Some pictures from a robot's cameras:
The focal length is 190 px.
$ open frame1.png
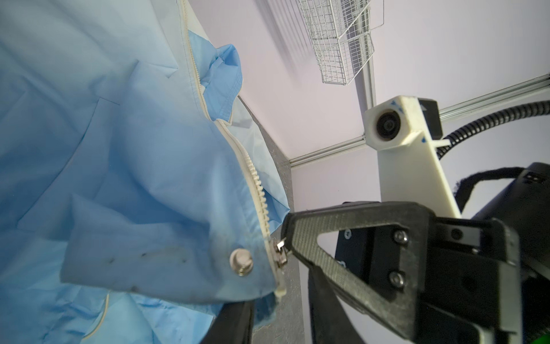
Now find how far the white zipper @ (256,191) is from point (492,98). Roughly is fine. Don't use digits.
one hundred centimetres
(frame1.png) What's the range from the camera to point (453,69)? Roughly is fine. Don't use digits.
sixty centimetres
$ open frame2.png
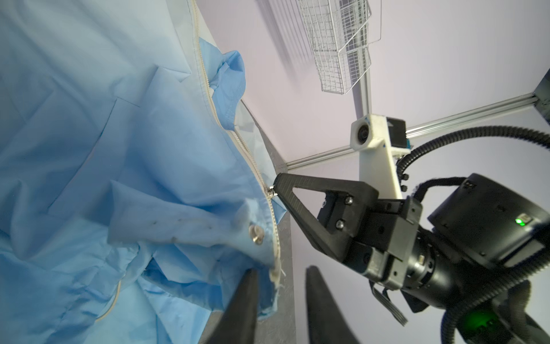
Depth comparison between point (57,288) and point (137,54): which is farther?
point (137,54)
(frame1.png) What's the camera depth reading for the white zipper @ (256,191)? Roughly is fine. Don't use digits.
nine centimetres
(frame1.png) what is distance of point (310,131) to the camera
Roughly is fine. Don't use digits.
eighty-two centimetres
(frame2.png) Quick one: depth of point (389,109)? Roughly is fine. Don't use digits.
seventy-two centimetres
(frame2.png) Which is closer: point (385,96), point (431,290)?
point (431,290)
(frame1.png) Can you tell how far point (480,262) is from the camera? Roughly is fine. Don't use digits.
eight centimetres
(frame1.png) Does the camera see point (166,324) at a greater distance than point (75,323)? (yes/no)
yes
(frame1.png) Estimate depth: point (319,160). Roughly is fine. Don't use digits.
ninety-two centimetres
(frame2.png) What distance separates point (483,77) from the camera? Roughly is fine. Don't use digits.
sixty-two centimetres
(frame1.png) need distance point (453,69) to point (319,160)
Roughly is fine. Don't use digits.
fifty-four centimetres
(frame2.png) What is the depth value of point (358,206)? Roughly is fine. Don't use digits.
fifteen centimetres
